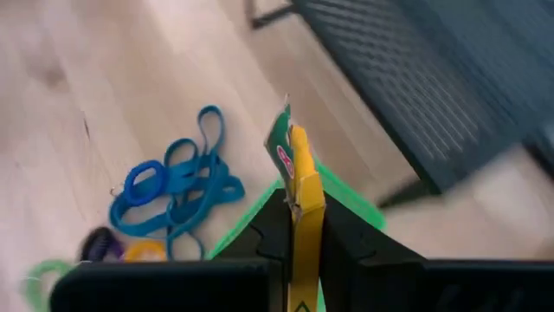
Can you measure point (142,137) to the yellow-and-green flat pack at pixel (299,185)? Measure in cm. Around 32.7 cm.
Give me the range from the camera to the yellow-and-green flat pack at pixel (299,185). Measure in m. Approximately 0.083 m.
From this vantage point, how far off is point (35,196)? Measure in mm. Roughly 332 mm.
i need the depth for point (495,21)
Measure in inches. 10.0 in.
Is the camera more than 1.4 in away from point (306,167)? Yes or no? yes
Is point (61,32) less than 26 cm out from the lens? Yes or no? no
